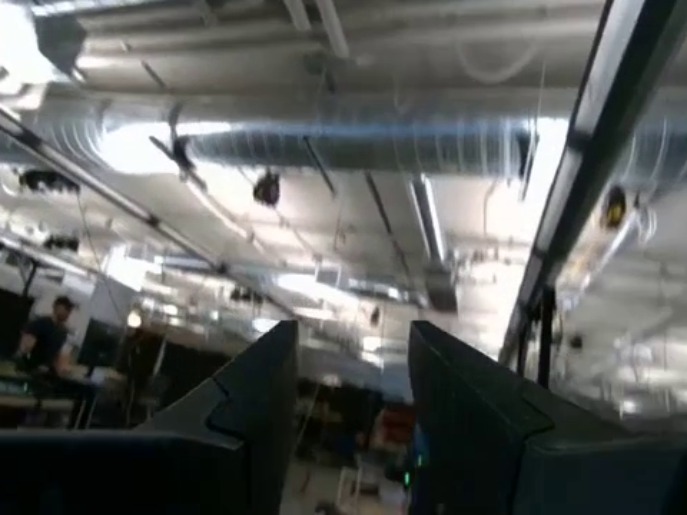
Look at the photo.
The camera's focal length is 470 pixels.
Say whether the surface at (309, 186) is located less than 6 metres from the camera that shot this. Yes
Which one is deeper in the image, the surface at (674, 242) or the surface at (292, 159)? The surface at (674, 242)
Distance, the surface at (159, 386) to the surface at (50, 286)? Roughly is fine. ~1.4 metres
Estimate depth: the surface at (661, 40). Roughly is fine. ~1.2 metres
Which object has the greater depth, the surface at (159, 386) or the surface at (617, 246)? The surface at (159, 386)
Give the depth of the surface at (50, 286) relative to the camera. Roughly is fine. ~4.2 metres
